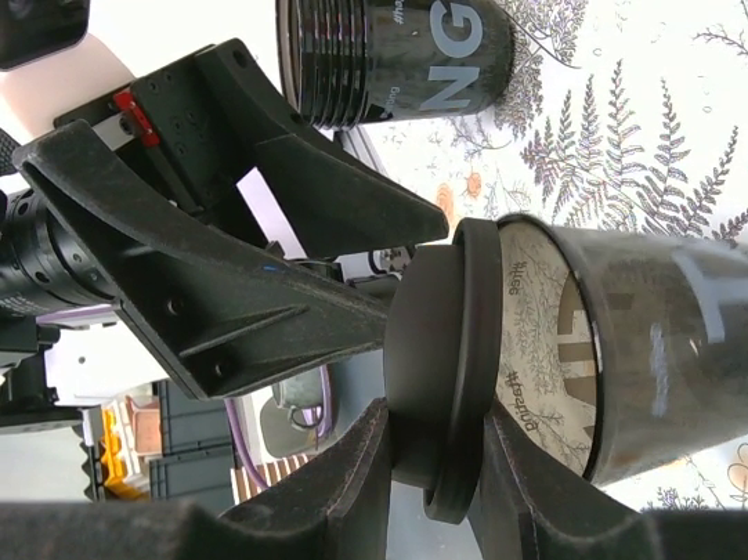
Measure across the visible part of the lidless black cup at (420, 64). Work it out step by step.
Physical span ≈ 13.6 cm
Endpoints: (281, 64), (512, 64)
Apparent span = 512 − 281 = 231 px
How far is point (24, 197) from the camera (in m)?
0.219
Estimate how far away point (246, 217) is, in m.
0.248
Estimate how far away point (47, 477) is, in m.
2.374
